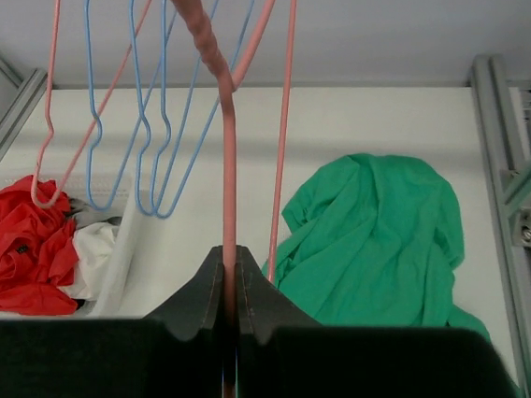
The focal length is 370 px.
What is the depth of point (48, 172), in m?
0.67
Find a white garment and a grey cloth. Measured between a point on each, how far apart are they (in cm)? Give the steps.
White garment: at (93, 241), depth ≈ 57.5 cm
Grey cloth: at (83, 213), depth ≈ 62.4 cm
Gap in the image plane ≈ 5.7 cm
Depth gap = 62.4 − 57.5 = 4.9 cm
Straight-line distance = √(gap in the image plane² + depth gap²) = √(5.7² + 4.9²) = 7.5 cm
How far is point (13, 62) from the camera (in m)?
0.93
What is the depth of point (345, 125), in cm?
68.0
